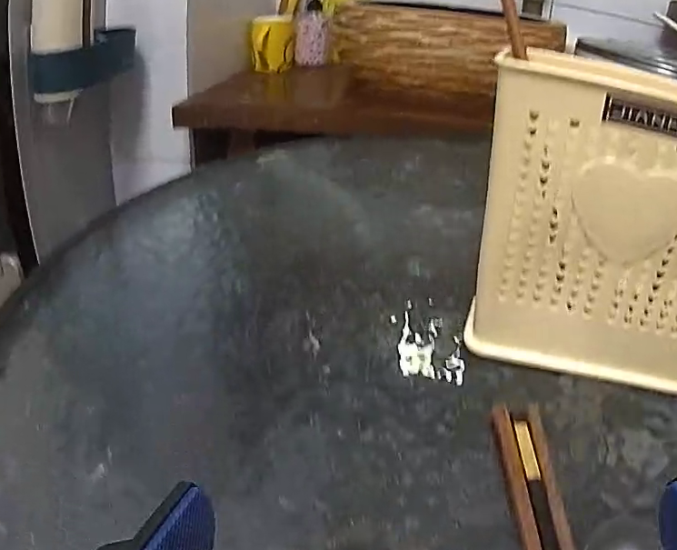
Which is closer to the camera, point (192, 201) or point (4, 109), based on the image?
point (192, 201)

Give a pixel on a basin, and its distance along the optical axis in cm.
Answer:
[431, 48], 72.9 cm

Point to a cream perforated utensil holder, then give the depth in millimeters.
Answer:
[608,235], 235 millimeters

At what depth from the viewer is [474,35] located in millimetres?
706

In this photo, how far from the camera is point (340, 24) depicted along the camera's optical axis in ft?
2.670

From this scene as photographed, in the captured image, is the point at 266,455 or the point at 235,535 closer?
the point at 235,535

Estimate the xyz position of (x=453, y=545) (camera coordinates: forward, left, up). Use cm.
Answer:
(19.3, -4.2, -10.4)

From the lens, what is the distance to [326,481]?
0.224 m

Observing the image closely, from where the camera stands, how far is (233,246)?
0.405m

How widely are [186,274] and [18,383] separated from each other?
0.139 m

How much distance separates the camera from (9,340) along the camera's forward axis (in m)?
0.306

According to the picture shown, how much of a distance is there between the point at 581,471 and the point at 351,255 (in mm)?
224

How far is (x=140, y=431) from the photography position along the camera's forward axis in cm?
24.7

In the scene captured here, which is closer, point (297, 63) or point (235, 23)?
point (235, 23)

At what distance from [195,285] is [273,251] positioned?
6.7 cm

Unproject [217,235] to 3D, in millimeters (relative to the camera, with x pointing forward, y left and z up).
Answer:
(420, 93, 30)

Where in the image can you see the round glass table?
[258,303]

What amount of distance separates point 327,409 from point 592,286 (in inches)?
5.63

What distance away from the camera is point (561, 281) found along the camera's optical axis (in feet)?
0.852

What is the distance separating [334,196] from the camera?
0.488 meters
